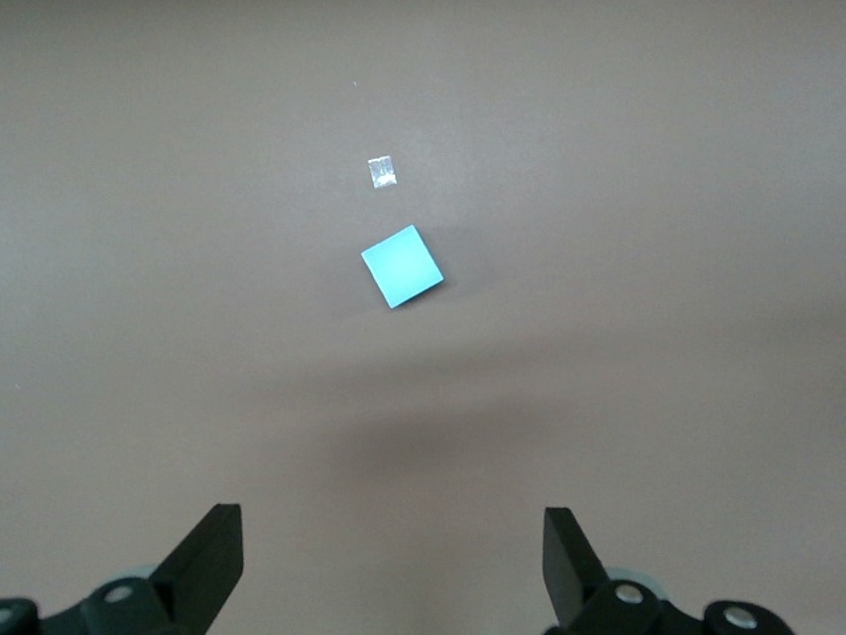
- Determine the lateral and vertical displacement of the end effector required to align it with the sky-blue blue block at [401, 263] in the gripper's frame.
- 0.017 m left and 0.091 m up
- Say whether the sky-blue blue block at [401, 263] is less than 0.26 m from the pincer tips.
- no
